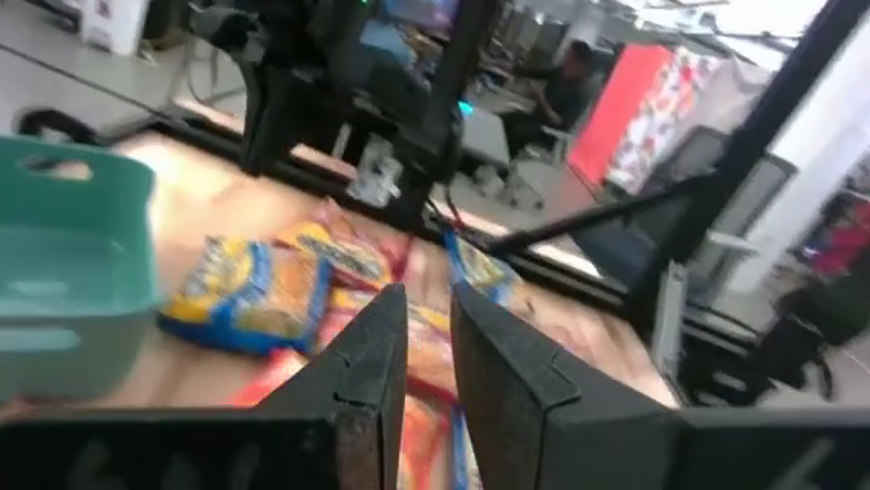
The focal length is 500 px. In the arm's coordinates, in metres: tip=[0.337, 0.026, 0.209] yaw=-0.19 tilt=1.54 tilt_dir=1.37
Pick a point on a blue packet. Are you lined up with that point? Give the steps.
Blue packet: at (254, 291)
Going straight down, the gripper lands: below the image
Offset right in the image ≈ -0.056 m
Offset up in the image ≈ 0.254 m
Image right, in the arm's axes = (cos(yaw), sin(yaw)) = (cos(-0.19), sin(-0.19)) = (0.982, -0.189)
Image up, in the arm's axes = (-sin(yaw), cos(yaw)) = (0.189, 0.982)
Move = offset right · image right + offset up · image up = -0.056 · (0.982, -0.189) + 0.254 · (0.189, 0.982) = (-0.007, 0.260) m
Target = tip + move = (0.337, 0.026) + (-0.007, 0.260) = (0.330, 0.286) m
Length of the move = √((-0.007)² + 0.260²) = 0.260 m
Lined up (within 0.02 m)? 0.260 ≥ 0.02, so no
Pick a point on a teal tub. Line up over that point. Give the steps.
Teal tub: at (16, 267)
Going straight down, the gripper lands: below the image
Offset right in the image ≈ -0.225 m
Offset up in the image ≈ 0.229 m
Image right, in the arm's axes = (cos(yaw), sin(yaw)) = (cos(-0.19), sin(-0.19)) = (0.982, -0.189)
Image up, in the arm's axes = (-sin(yaw), cos(yaw)) = (0.189, 0.982)
Move = offset right · image right + offset up · image up = -0.225 · (0.982, -0.189) + 0.229 · (0.189, 0.982) = (-0.178, 0.267) m
Target = tip + move = (0.337, 0.026) + (-0.178, 0.267) = (0.159, 0.293) m
Length of the move = √((-0.178)² + 0.267²) = 0.321 m
Lined up before the move (within 0.02 m)? 0.321 ≥ 0.02, so no
